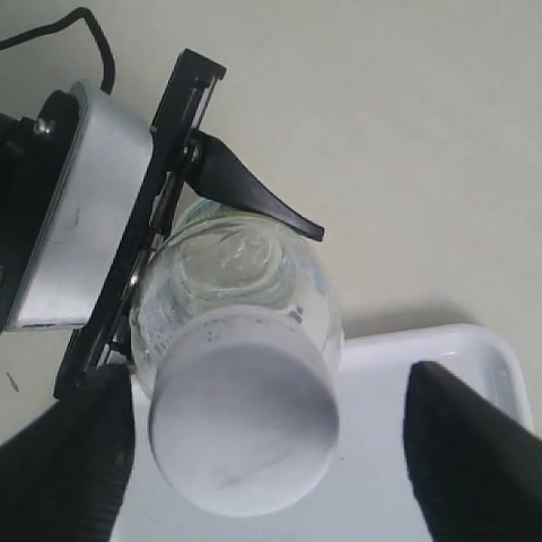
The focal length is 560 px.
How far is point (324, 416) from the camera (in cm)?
11.1
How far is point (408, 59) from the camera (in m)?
0.355
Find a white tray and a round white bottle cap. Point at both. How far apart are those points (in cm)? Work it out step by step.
White tray: pixel (363, 501), depth ~ 32.5 cm
Round white bottle cap: pixel (245, 417), depth ~ 11.0 cm
Offset in the image plane ~ 12.8 cm
Depth offset = 32.5 - 11.0 = 21.5 cm
Straight-line distance = sqrt(offset in the image plane**2 + depth offset**2) = sqrt(12.8**2 + 21.5**2) = 25.0 cm
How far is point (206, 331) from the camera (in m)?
0.117
